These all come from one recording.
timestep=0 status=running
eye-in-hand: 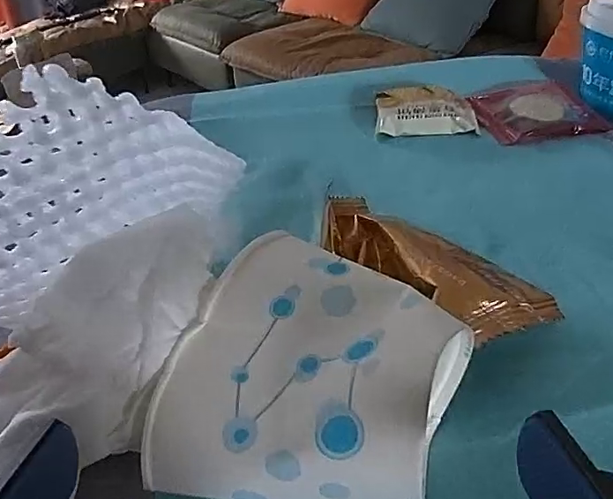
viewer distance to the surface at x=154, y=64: 89.5 inches
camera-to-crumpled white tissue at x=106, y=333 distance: 6.0 inches
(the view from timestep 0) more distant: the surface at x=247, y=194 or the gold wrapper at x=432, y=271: The surface at x=247, y=194
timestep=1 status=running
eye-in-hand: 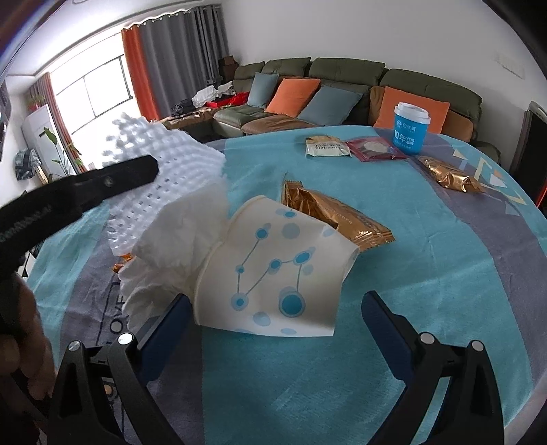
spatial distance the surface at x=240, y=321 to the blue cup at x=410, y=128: 12.6 inches
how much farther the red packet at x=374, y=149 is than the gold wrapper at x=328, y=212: 4.5 inches
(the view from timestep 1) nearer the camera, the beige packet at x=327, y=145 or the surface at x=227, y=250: The surface at x=227, y=250
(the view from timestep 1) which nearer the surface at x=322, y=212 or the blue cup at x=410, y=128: The surface at x=322, y=212
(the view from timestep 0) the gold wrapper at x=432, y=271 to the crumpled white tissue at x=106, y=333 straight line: 4.2 inches
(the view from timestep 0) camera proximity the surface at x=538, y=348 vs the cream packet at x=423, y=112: The surface at x=538, y=348
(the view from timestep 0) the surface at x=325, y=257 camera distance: 6.7 inches
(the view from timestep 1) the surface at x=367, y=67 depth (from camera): 41.5 inches
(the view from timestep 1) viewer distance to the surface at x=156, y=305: 4.3 inches
